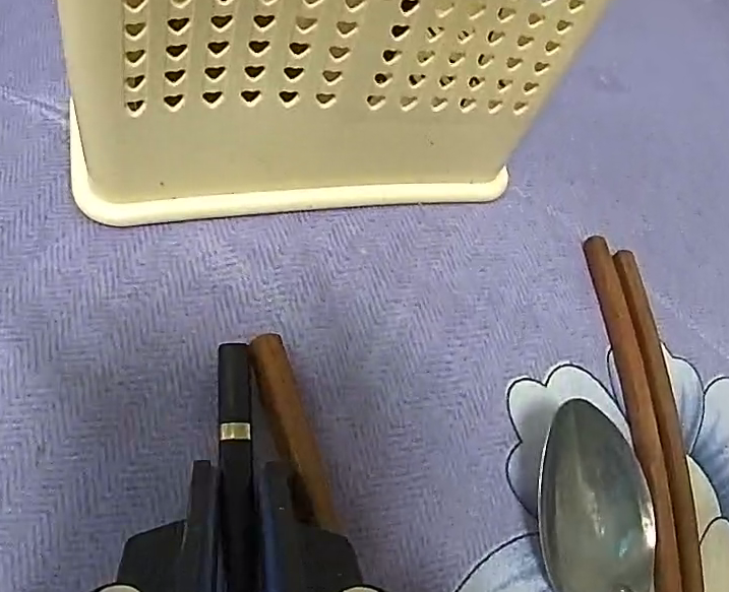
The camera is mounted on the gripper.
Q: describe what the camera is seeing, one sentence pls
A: A dark gripper is around a black stick with a pale band, next to a brown stick, with two more brown sticks and a metal spoon to the right and a cream holder with heart-shaped holes behind, all on a purple floral cloth.
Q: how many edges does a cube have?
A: 12 edges
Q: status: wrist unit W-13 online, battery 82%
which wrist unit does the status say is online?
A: Wrist unit W-13 is online.
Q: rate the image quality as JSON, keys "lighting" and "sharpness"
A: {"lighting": "bright enough to see clearly", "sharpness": "slightly soft"}
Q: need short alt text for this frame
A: Gripper at a black stick on purple cloth
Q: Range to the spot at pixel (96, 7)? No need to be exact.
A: 102mm
